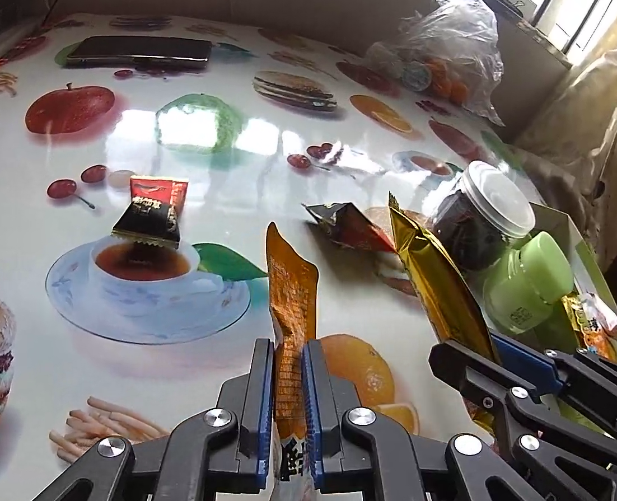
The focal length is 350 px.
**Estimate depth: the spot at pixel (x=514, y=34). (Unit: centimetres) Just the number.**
52.5

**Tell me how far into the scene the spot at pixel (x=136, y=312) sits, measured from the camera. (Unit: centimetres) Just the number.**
15.1

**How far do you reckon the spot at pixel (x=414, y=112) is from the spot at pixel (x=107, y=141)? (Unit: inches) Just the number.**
14.5

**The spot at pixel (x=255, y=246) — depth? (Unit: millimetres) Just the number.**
200

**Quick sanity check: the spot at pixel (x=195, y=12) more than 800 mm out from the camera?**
nope

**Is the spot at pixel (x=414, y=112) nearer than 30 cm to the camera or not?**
nope

